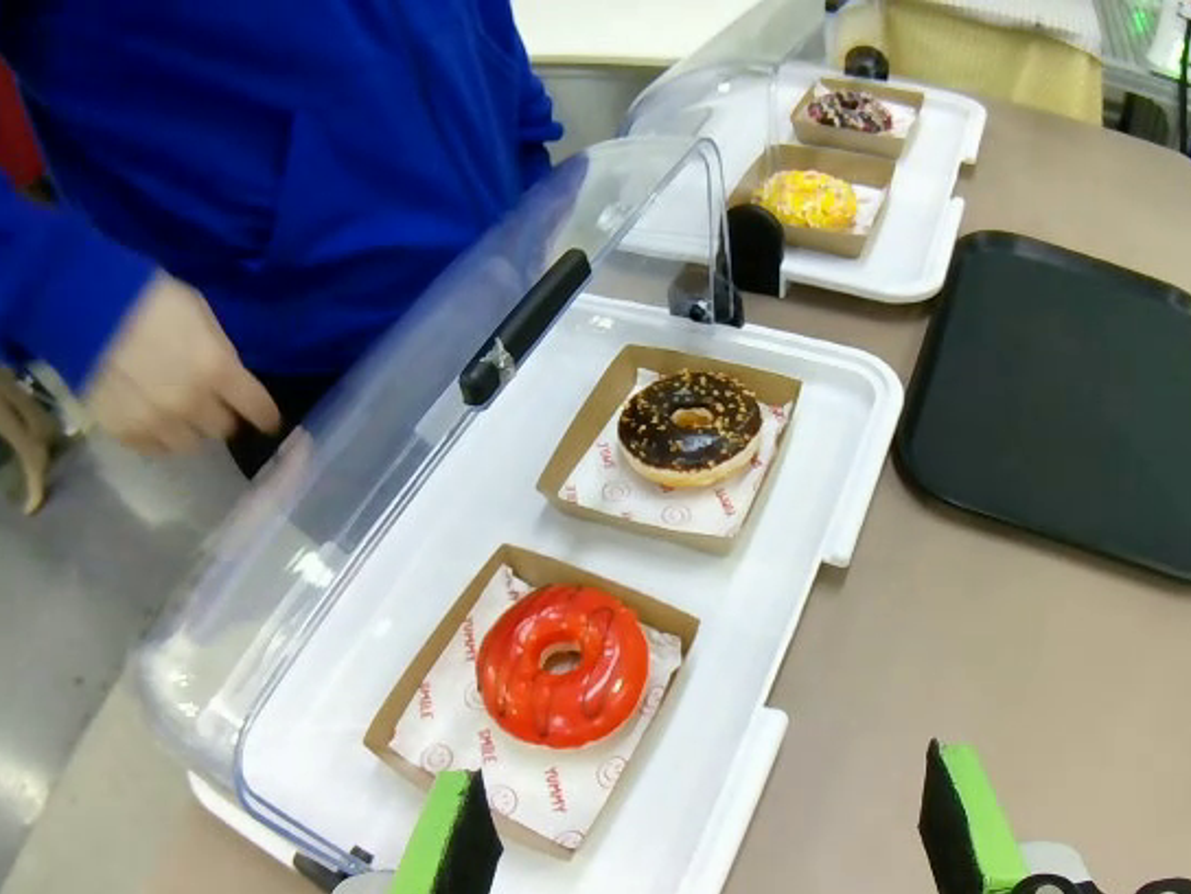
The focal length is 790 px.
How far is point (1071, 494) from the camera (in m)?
0.48
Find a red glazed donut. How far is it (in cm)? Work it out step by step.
Location: (546, 706)
Edge pixels: (478, 667), (649, 667)
Apparent span = 649 − 478 = 171 px
Physical span ≈ 8.9 cm
Distance from the camera = focal length × physical span ÷ apparent span = 790 × 8.9 ÷ 171 = 41.1 cm
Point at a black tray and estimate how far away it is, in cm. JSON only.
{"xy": [1071, 406], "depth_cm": 53.1}
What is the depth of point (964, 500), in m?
0.49
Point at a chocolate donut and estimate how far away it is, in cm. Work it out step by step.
Location: (686, 428)
Edge pixels: (618, 428), (760, 428)
Apparent span = 760 − 618 = 142 px
Physical span ≈ 9.2 cm
Distance from the camera = focal length × physical span ÷ apparent span = 790 × 9.2 ÷ 142 = 51.2 cm
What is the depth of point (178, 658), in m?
0.27
